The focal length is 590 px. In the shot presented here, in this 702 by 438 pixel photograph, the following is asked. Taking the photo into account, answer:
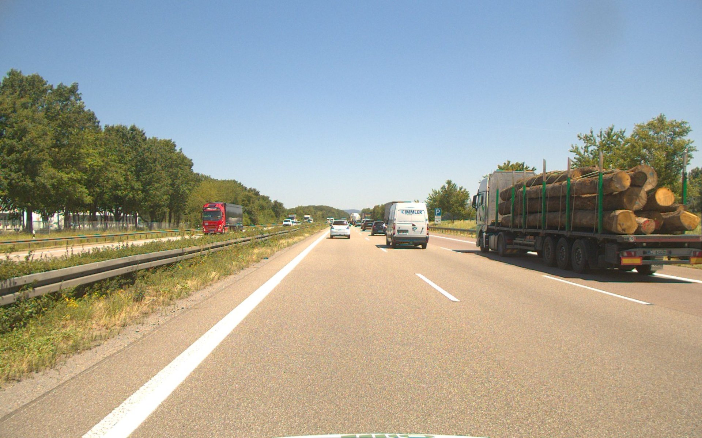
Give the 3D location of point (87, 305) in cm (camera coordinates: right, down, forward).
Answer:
(-404, 130, 889)

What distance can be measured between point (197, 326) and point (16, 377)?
2.73 metres

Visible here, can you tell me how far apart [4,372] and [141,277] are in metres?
6.41

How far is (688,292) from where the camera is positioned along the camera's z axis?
1348 centimetres

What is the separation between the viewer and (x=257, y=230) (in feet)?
99.6

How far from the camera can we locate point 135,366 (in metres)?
6.16

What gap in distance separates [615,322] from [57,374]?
7.79m

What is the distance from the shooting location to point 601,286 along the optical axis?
47.7 ft

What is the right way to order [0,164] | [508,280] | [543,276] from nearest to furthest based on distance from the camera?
[508,280]
[543,276]
[0,164]

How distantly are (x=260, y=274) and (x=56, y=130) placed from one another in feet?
218

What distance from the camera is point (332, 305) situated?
10701mm

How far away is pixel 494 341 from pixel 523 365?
133 cm

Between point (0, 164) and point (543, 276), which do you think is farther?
point (0, 164)

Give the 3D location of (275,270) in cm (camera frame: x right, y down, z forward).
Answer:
(-248, 159, 1792)

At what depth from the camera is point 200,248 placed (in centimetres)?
1714

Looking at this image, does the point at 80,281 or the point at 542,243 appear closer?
the point at 80,281

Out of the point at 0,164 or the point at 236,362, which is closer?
the point at 236,362

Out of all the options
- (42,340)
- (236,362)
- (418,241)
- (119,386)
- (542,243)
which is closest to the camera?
(119,386)

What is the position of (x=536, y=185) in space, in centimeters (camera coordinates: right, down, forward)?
(715, -114, 2355)

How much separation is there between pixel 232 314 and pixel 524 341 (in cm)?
458

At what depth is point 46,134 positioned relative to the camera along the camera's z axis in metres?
68.9

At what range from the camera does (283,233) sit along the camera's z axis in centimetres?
4116

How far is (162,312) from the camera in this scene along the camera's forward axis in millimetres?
10088
